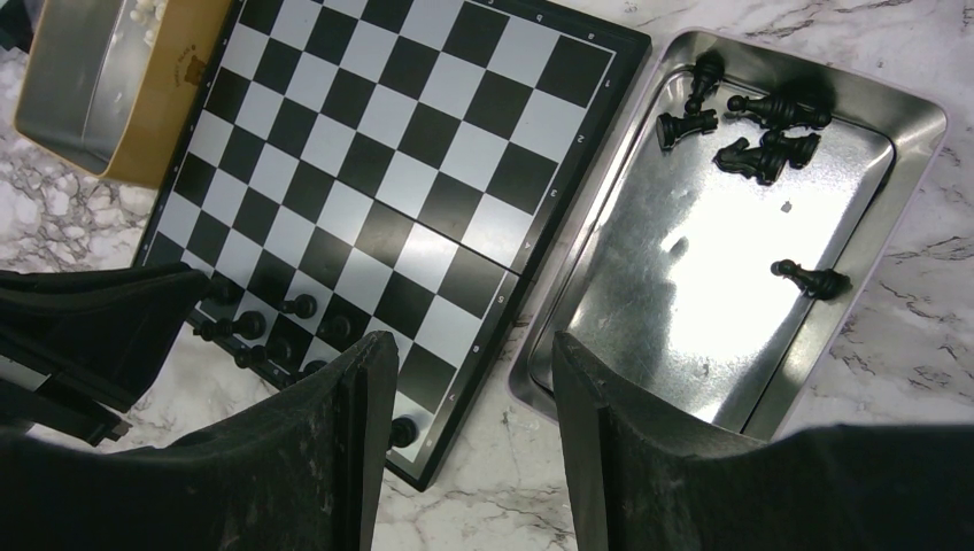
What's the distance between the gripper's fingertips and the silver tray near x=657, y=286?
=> 150 mm
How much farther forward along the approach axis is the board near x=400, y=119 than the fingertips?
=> 184 mm
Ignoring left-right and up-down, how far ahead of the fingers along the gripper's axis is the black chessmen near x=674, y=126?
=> 140 mm
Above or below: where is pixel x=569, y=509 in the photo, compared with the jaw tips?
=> below
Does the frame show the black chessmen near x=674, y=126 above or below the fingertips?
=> above
